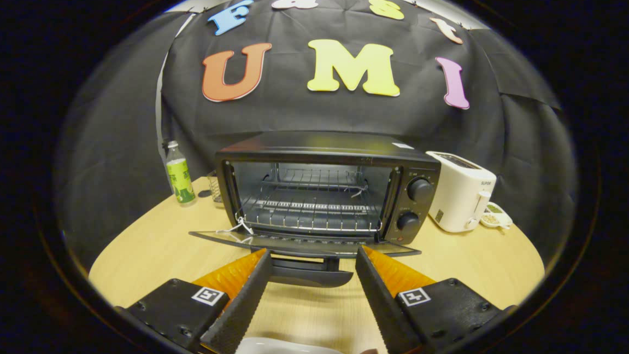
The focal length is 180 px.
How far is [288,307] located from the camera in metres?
0.176

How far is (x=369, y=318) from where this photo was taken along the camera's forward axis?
0.149 metres

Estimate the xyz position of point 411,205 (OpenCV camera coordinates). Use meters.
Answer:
(0.144, 0.047, 0.235)

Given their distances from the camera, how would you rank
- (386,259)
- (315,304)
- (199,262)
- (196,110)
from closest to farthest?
(386,259), (315,304), (199,262), (196,110)

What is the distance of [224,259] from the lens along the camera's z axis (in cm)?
25.8

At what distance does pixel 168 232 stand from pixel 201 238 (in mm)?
117

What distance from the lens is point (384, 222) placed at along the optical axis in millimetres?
261

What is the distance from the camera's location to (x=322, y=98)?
1.890 ft

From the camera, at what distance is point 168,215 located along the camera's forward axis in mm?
373

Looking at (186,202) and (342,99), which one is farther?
(342,99)

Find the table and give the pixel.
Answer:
[154, 251]

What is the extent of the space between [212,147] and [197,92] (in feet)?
1.022

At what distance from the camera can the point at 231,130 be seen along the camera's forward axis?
2.003 ft

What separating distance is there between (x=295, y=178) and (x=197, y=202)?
1.039 feet

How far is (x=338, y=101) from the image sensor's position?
1.885 feet

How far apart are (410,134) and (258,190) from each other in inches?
22.14

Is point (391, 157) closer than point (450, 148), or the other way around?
point (391, 157)

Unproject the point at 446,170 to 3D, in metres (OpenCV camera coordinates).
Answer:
(0.285, -0.022, 0.310)

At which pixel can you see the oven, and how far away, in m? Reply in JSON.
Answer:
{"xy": [323, 189], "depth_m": 0.452}
